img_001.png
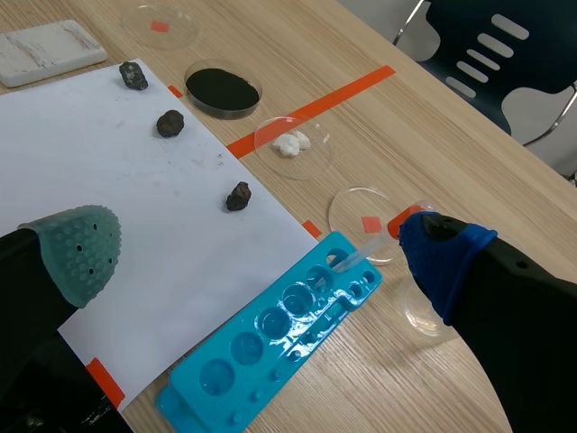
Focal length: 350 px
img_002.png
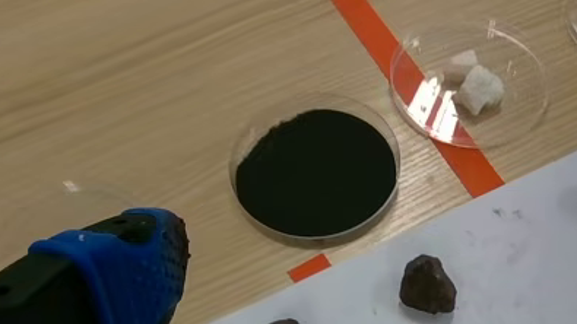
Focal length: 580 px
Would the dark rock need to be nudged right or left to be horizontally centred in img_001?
right
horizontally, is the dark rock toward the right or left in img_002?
right
